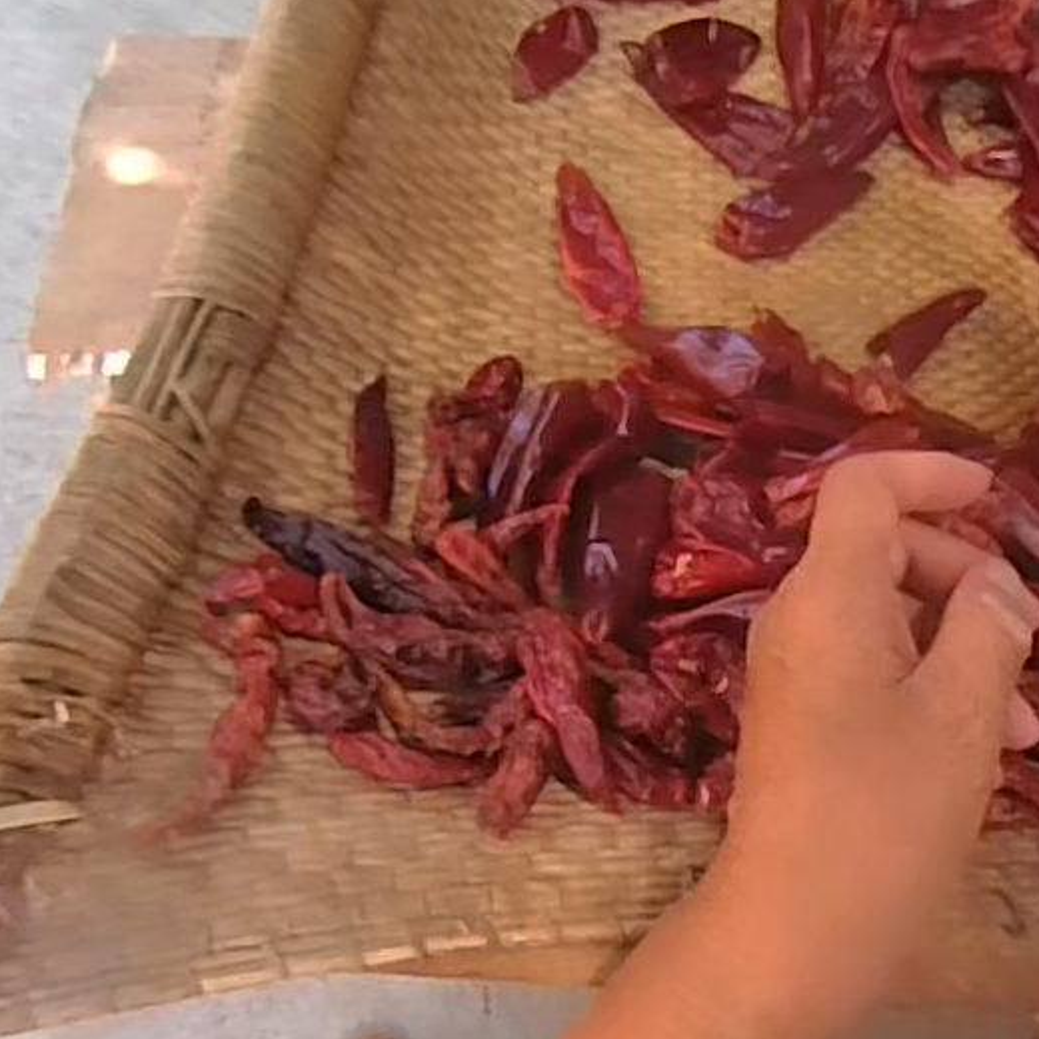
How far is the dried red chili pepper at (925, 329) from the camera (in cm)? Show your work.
Edge pixels: (893, 375), (980, 289)
Actual size ≈ 5.2 cm
Size in pixels = sqrt((980 - 893)^2 + (375 - 289)^2) = 122 px
Focal length ≈ 1140 px
Depth = focal length * actual size / size in pixels = 1140 * 5.2 / 122 = 48.6 cm
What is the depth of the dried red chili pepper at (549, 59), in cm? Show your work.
Edge pixels: (511, 82), (597, 25)
Actual size ≈ 5.2 cm
Size in pixels = sqrt((597 - 511)^2 + (82 - 25)^2) = 103 px
Depth = focal length * actual size / size in pixels = 1140 * 5.2 / 103 = 57.6 cm
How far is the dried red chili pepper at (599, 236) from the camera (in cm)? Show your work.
Edge pixels: (564, 164), (620, 329)
Actual size ≈ 7.7 cm
Size in pixels = sqrt((620 - 564)^2 + (329 - 164)^2) = 174 px
Depth = focal length * actual size / size in pixels = 1140 * 7.7 / 174 = 50.4 cm
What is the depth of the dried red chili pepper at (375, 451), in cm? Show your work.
Edge pixels: (375, 376), (374, 529)
Actual size ≈ 5.5 cm
Size in pixels = sqrt((375 - 374)^2 + (529 - 376)^2) = 153 px
Depth = focal length * actual size / size in pixels = 1140 * 5.5 / 153 = 41.0 cm
